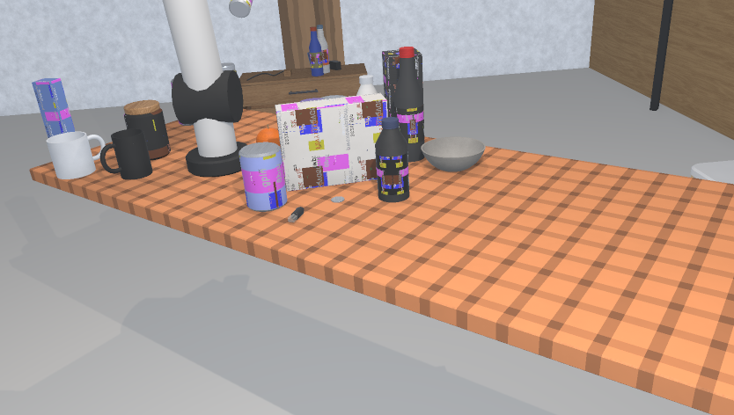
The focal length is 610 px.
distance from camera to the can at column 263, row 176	107cm
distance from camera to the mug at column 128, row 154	127cm
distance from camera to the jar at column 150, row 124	137cm
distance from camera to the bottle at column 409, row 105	123cm
